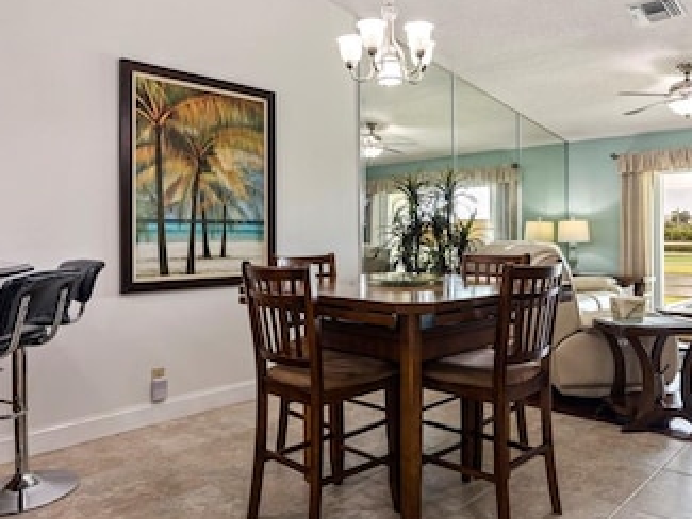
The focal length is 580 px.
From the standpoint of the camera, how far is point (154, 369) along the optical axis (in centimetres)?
356

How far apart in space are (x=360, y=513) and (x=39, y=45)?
109 inches

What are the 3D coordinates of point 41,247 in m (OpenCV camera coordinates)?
(-1.54, -0.07, 3.09)

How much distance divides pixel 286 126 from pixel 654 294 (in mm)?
5668

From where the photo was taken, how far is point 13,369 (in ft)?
8.48

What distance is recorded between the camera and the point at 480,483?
264cm

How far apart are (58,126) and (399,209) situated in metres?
2.64

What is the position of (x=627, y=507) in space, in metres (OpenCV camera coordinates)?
(1.17, 1.02, 2.34)

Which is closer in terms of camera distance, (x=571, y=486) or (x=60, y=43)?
(x=571, y=486)

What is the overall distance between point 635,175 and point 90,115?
21.7 ft

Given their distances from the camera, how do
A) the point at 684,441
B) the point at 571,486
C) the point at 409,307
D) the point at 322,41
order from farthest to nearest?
the point at 322,41 → the point at 684,441 → the point at 571,486 → the point at 409,307

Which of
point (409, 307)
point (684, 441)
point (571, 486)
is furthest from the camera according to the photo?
point (684, 441)

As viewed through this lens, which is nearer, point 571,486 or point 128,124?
point 571,486

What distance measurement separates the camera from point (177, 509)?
8.15ft

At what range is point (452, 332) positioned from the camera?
2475 millimetres

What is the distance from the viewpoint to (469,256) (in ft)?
11.5

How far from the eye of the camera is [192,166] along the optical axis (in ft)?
11.9

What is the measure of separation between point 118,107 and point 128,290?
1.04 metres

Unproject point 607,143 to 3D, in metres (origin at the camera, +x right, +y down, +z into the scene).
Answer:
(3.64, -1.61, 7.65)

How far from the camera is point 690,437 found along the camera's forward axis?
10.1 feet

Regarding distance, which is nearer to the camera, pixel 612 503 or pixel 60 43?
pixel 612 503

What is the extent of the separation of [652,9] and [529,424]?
116 inches

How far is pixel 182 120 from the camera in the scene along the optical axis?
3.57 metres
